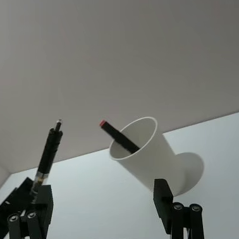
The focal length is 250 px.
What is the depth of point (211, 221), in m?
0.33
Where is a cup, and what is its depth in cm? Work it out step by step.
Pixel: (146, 154)
Endpoints: (130, 172), (171, 149)
Size in the image = sqrt((171 - 130)**2 + (172 - 149)**2) = 47 px
True size ~ 7.0 cm
Distance from the camera = focal length * true size / size in the image = 250 * 7.0 / 47 = 37.2 cm
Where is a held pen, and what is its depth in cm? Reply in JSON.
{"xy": [48, 150], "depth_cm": 21.7}
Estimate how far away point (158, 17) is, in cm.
38.1
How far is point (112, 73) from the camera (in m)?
0.49
